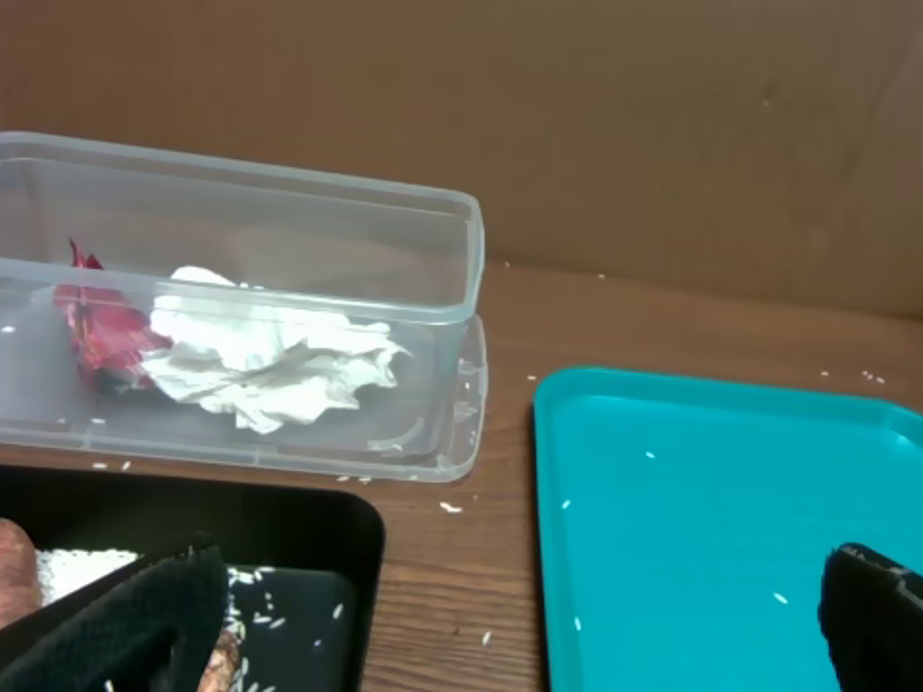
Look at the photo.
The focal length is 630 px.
<question>How far the fingers are from the black rectangular plastic tray at <300, 531>?</question>
<answer>roughly 202 millimetres</answer>
<question>How far the fingers are from the red wrapper at <112, 335>?</question>
<answer>roughly 297 millimetres</answer>
<question>How far the fingers are from the white tissue at <270, 364>?</question>
<answer>roughly 261 millimetres</answer>
